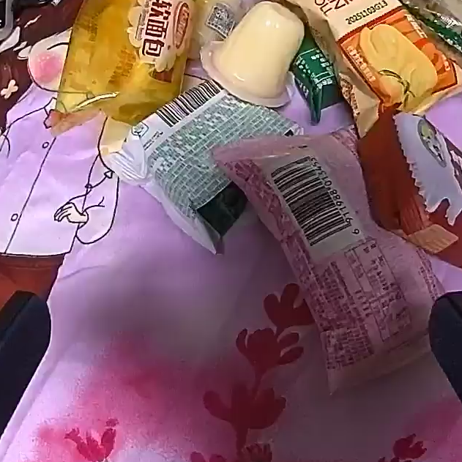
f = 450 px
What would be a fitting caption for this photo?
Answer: Assorted packaged snacks lie on a pink and purple printed cloth between two dark gripper tips.
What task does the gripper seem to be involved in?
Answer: It seems to be getting ready to pick up one of the packaged snacks from the cloth.
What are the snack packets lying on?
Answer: They are lying on a pinkish-purple cloth printed with red plants and cartoon figures.
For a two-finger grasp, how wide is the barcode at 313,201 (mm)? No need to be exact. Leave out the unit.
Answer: 18
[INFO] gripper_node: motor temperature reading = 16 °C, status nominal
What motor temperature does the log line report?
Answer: 16 °C
